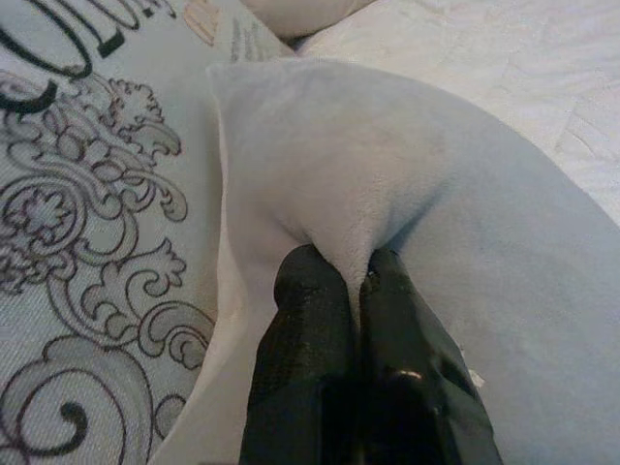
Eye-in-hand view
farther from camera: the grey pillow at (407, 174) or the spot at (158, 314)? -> The spot at (158, 314)
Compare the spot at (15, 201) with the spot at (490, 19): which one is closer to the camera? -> The spot at (15, 201)
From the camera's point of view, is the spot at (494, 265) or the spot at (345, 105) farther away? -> The spot at (345, 105)
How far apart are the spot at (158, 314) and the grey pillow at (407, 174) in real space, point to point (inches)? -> ~4.8 inches
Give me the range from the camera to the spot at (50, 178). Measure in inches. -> ~6.3 inches
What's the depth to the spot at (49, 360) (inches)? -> ~5.0 inches
